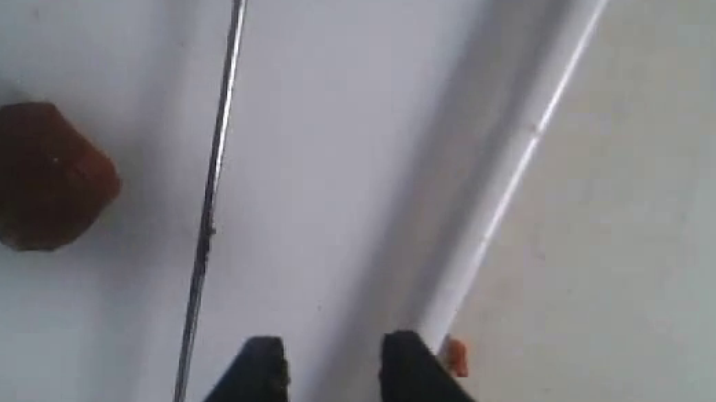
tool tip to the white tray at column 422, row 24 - 7.3 cm.
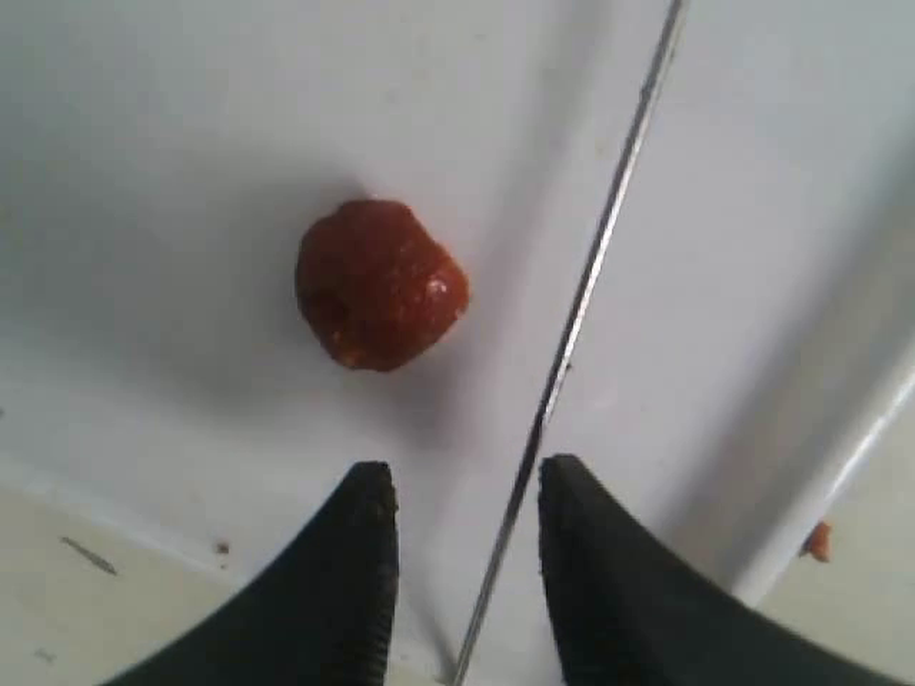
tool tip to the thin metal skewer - 8.5 cm.
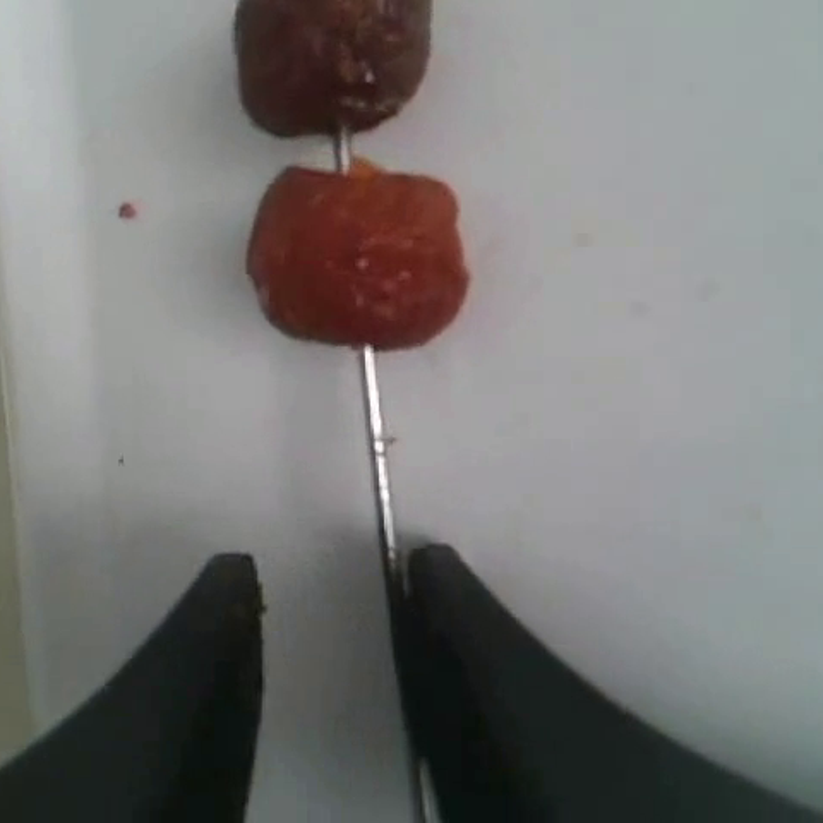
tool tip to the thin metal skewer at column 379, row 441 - 2.6 cm.
